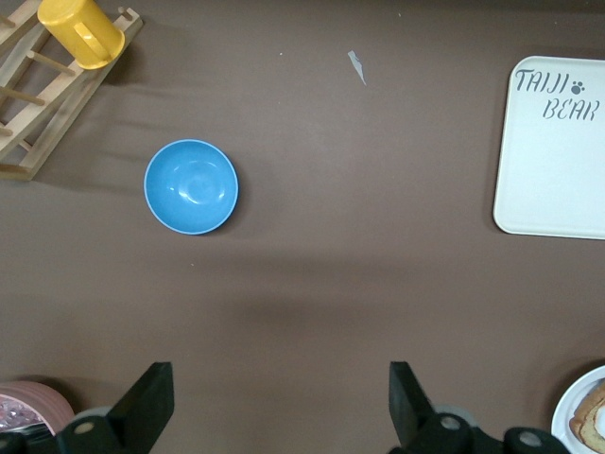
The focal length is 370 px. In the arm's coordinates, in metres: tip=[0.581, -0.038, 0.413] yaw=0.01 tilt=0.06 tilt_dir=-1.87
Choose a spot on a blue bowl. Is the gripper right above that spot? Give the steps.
Blue bowl: pixel (190, 175)
Where the gripper would land: (304, 231)
Offset right in the image: about -0.171 m
Offset up in the image: about 0.090 m
Image right, in the arm's axes = (cos(yaw), sin(yaw)) = (cos(0.01), sin(0.01)) = (1.000, 0.010)
Image up, in the arm's axes = (-sin(yaw), cos(yaw)) = (-0.010, 1.000)
Move = offset right * image right + offset up * image up = -0.171 * (1.000, 0.010) + 0.090 * (-0.010, 1.000) = (-0.172, 0.088) m
New position = tip + move = (0.581, -0.038) + (-0.172, 0.088) = (0.409, 0.050) m
Distance to move = sqrt((-0.172)^2 + 0.088^2) = 0.193 m
Lined up (within 0.02 m)? 0.193 >= 0.02, so no
